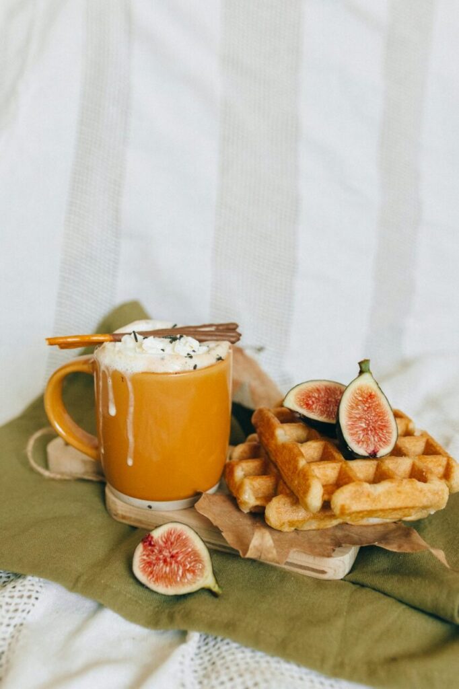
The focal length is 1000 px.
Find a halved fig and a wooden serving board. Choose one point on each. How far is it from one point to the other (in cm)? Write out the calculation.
Halved fig: at (365, 418), depth ≈ 61.2 cm
Wooden serving board: at (190, 517), depth ≈ 61.8 cm
Gap across the image ≈ 12.4 cm
Depth gap = 61.8 − 61.2 = 0.6 cm
Distance = √(gap across the image² + depth gap²) = √(12.4² + 0.6²) = 12.4 cm
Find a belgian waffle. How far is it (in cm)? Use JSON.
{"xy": [339, 478], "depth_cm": 58.9}
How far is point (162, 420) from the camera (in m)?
0.598
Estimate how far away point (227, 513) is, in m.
0.600
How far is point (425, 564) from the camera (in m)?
0.575
